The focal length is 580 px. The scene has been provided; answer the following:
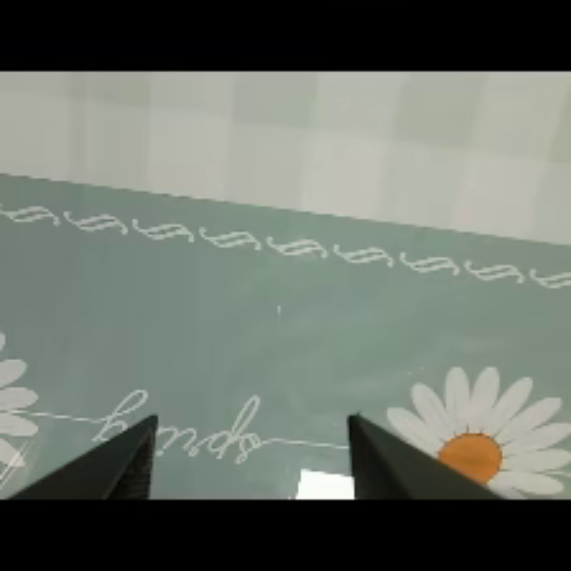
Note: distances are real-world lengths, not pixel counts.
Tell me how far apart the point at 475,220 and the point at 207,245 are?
0.142 metres

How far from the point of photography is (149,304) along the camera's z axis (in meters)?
0.323

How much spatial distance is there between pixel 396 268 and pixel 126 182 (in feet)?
0.495

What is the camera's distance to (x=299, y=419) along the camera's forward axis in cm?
34.4

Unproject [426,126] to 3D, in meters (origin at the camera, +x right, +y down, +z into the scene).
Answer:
(0.090, -0.096, 0.293)

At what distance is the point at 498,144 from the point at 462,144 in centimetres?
1.8

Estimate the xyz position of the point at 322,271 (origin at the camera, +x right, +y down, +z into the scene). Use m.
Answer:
(0.041, -0.025, 0.318)

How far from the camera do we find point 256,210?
1.006 feet

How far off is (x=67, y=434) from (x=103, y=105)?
187 millimetres

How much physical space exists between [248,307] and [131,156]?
100mm

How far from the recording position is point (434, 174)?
30.1 cm

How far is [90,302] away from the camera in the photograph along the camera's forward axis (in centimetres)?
32.3

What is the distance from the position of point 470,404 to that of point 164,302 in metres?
0.187

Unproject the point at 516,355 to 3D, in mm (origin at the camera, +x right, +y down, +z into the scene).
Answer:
(153, 22, 334)

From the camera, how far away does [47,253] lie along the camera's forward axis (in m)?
0.314

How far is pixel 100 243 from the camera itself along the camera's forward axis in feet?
1.024

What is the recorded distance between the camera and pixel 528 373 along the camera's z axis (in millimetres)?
337

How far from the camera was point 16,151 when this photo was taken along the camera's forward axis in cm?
29.6
